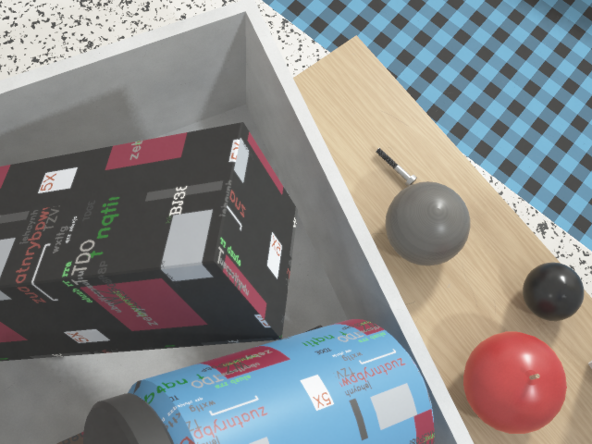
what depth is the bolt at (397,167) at Somewhere near 0.512 m.
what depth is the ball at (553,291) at Somewhere near 0.459 m.
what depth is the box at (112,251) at Somewhere near 0.308 m.
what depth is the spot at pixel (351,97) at Somewhere near 0.535 m.
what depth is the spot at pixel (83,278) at Somewhere near 0.306 m.
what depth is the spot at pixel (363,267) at Somewhere near 0.388 m.
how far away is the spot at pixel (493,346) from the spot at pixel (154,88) Around 0.265 m, point to point.
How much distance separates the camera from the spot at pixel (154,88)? 0.449 m, roughly.
